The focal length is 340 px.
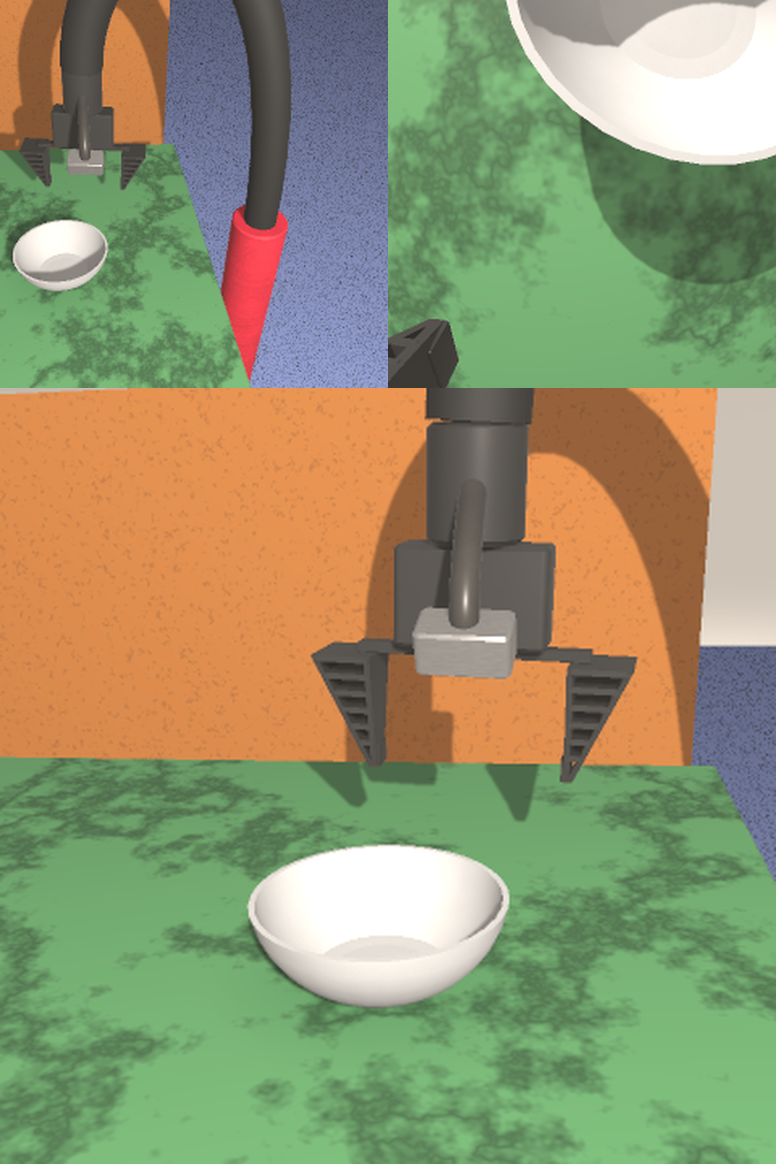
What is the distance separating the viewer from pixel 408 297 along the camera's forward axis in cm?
16.6

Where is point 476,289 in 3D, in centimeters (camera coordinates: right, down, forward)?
(-5.3, 4.7, 16.3)

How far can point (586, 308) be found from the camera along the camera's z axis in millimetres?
164

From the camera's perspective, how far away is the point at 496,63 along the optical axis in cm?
13.6

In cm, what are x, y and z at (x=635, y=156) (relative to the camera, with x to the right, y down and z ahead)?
(2.3, -1.6, 14.5)

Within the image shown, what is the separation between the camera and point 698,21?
4.93 inches

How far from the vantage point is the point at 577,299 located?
163 mm

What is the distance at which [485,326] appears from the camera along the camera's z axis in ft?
0.554

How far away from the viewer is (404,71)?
13.7cm

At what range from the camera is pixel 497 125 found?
5.63 inches

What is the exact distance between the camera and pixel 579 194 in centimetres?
15.0

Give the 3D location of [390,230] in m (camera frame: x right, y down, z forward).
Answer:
(-0.098, 0.016, 0.157)
